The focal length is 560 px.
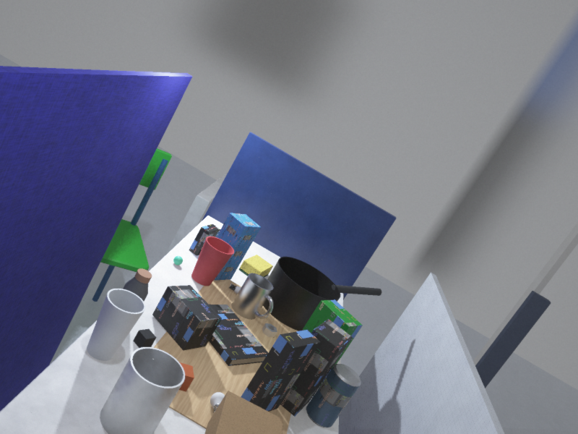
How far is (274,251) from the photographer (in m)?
1.92

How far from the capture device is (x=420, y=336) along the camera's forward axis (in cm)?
166.6

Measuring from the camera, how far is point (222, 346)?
1192 millimetres

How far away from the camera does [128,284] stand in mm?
1069

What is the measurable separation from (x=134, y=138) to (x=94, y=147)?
0.26m

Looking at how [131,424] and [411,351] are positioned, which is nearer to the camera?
[131,424]

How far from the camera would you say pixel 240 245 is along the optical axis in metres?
1.48

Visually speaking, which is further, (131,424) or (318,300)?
(318,300)

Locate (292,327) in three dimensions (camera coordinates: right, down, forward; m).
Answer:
(0.009, 0.293, 1.479)

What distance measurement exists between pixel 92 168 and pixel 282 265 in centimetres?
58.0

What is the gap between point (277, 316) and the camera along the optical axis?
1.48 metres

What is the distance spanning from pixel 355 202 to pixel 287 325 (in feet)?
1.80

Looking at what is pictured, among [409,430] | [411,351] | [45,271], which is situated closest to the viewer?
[409,430]

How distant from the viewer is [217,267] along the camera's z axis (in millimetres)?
1415

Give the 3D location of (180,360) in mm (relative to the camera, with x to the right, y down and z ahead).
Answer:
(-214, 284, 1101)

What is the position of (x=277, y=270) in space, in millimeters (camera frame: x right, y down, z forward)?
(-32, 143, 1502)

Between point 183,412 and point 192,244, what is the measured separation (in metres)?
0.67

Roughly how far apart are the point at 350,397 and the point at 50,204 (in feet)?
2.62

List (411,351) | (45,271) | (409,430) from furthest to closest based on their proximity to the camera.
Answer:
(411,351)
(45,271)
(409,430)

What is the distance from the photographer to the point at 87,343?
1.00m

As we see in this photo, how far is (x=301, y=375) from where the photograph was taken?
112.1 cm

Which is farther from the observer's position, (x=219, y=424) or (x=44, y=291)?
(x=44, y=291)

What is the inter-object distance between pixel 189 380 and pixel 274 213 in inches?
36.80
